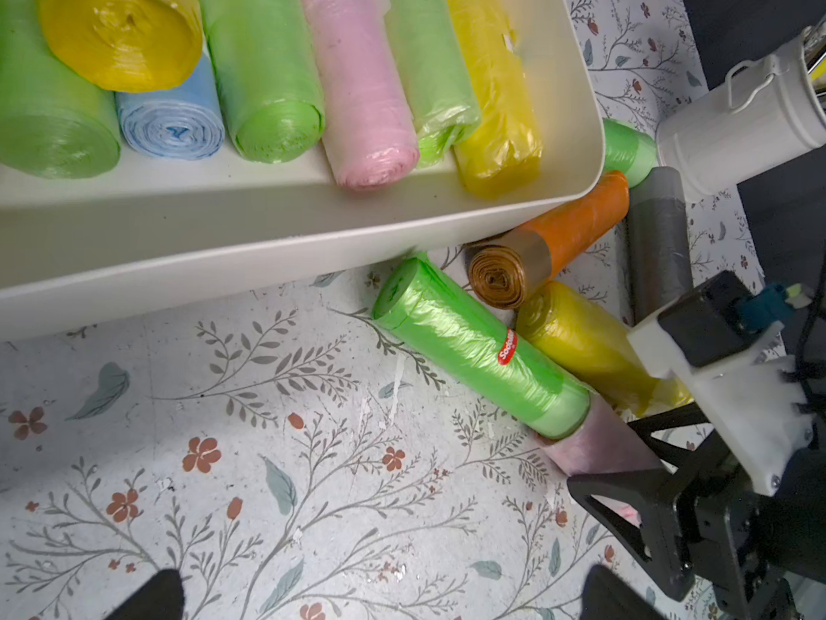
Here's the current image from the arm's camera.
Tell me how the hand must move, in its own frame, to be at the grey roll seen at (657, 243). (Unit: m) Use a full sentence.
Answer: 0.236 meters to the right, 0.016 meters up and 0.284 meters forward to get there.
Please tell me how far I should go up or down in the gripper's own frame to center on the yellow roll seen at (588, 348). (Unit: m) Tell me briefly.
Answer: Go 0.026 meters down.
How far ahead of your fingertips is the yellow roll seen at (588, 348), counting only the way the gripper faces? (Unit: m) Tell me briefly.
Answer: 0.178 meters along the approach axis.
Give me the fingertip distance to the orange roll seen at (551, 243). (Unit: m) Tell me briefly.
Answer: Around 0.232 meters to the orange roll seen at (551, 243).
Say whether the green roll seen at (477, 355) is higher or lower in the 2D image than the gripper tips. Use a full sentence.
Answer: In the 2D image, the green roll seen at (477, 355) appears higher than the gripper tips.
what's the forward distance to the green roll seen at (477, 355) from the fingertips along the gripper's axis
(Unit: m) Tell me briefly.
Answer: About 0.142 meters along the axis.
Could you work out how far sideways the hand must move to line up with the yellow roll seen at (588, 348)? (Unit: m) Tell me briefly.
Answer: Best guess: 0.138 meters to the right.
